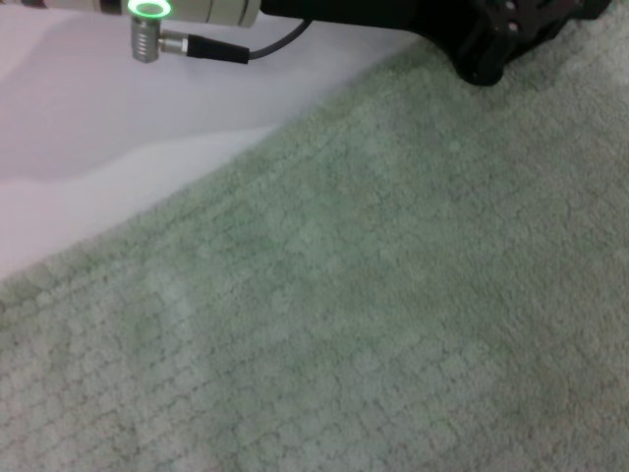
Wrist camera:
Along the camera's viewing axis, pixel (163, 196) is 261 mm out.
From the lens, pixel (322, 156) is about 245 mm away.
From the viewpoint of this photo, pixel (488, 447) is 196 mm away.
Going straight from pixel (133, 196) to pixel (322, 156) covers 87 mm.
Between pixel (186, 408) and pixel (58, 141), the object deeper in the scene is pixel (58, 141).
